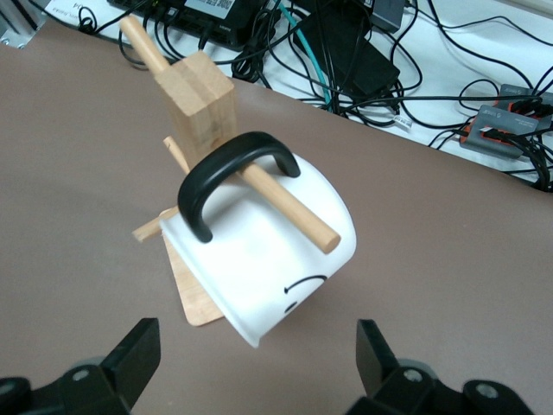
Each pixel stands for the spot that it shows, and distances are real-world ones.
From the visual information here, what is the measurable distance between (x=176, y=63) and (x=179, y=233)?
0.081 meters

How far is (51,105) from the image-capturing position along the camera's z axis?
0.512 meters

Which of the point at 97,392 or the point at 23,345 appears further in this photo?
the point at 23,345

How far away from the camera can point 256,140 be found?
0.151m

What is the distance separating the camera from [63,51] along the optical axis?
545 millimetres

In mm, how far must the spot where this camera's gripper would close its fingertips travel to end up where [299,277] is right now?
37

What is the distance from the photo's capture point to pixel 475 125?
1.740 feet

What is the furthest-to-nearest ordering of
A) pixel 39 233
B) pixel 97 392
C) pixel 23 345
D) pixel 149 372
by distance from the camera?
pixel 39 233
pixel 23 345
pixel 149 372
pixel 97 392

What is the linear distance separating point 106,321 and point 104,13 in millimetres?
517

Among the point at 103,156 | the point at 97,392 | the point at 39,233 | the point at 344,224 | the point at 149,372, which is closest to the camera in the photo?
the point at 97,392

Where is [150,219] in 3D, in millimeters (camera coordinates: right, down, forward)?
(-180, 11, 469)

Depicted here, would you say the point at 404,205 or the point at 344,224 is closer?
the point at 344,224

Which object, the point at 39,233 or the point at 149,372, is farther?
the point at 39,233

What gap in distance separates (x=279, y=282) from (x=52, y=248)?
16.01 inches

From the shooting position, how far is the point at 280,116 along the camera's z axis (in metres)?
0.537

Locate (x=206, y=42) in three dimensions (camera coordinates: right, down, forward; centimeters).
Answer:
(-12.6, -29.3, 57.9)

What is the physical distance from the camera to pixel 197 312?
16.74 inches

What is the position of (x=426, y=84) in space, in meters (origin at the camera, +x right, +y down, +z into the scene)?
(0.261, -0.225, 0.590)

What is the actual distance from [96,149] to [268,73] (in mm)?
300

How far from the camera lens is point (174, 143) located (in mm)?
273

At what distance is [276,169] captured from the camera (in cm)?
17.5

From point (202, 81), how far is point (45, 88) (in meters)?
0.521

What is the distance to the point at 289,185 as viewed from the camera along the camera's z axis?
17.9 centimetres

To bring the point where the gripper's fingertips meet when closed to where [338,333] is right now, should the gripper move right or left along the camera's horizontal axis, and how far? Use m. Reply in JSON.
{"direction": "right", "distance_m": 0.088}

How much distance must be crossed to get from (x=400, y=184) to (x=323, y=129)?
14.8 centimetres

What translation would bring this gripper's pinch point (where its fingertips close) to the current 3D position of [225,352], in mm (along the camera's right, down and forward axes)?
(-58, 116, 257)

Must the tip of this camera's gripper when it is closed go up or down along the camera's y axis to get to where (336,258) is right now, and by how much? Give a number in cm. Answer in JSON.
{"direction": "up", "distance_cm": 3.5}
